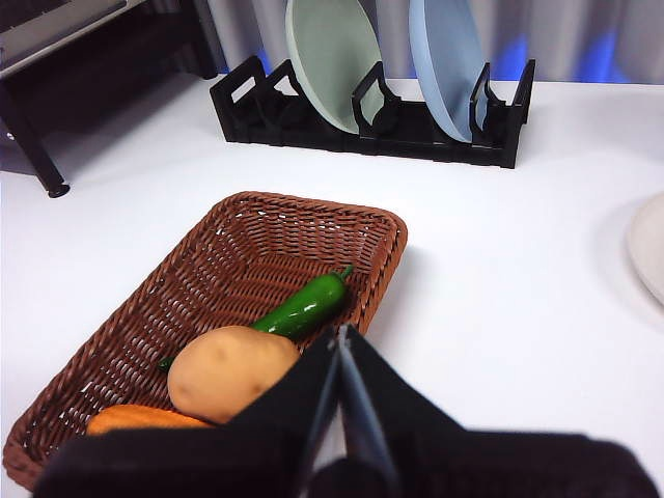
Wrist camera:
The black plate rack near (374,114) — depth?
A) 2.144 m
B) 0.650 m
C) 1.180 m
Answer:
B) 0.650 m
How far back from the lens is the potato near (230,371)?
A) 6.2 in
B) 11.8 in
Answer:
B) 11.8 in
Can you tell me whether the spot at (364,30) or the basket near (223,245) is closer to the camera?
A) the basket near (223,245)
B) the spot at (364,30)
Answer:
A) the basket near (223,245)
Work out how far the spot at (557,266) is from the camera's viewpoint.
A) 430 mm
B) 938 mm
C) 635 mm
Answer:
A) 430 mm
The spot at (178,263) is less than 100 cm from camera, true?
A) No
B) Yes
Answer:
B) Yes
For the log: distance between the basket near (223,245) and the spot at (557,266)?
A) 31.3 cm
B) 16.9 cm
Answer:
A) 31.3 cm
